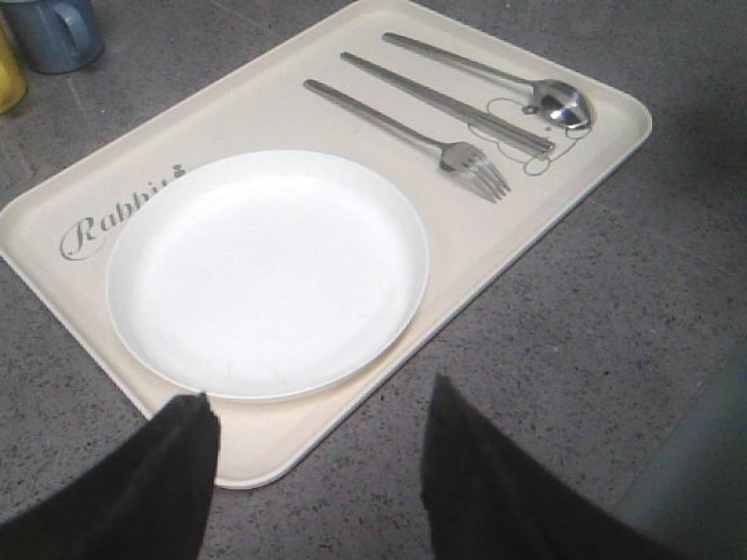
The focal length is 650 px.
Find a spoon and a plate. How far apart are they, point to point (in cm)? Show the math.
Spoon: pixel (557, 100), depth ~ 45.9 cm
Plate: pixel (270, 273), depth ~ 38.8 cm
Difference in the image plane ~ 23.0 cm
Depth difference = 45.9 - 38.8 = 7.1 cm
Straight-line distance = sqrt(difference in the image plane**2 + depth difference**2) = sqrt(23.0**2 + 7.1**2) = 24.1 cm
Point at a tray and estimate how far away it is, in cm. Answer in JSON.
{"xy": [56, 233], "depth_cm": 42.6}
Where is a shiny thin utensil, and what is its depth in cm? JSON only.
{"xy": [511, 134], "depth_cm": 45.4}
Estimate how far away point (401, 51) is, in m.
0.53
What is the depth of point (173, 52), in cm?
55.4
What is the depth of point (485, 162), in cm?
43.9
